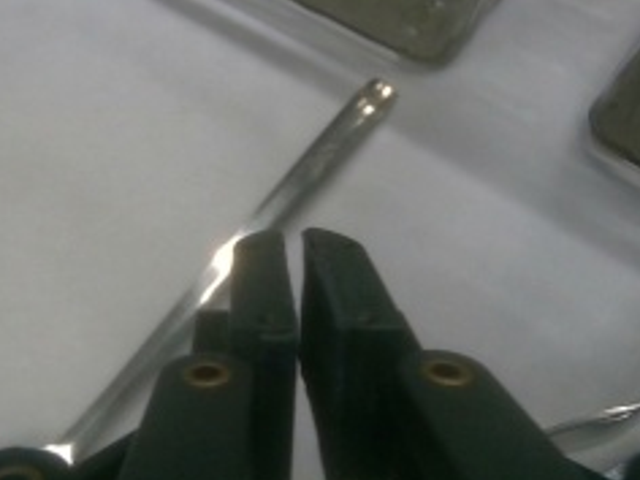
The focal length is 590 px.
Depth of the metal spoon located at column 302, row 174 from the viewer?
~164 mm.
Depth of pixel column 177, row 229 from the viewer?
~155 mm.
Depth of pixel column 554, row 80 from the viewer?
~182 mm.
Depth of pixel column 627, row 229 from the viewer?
~164 mm.
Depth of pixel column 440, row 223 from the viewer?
~161 mm.
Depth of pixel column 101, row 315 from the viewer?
~144 mm.
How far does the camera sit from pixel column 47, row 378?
~136 mm.
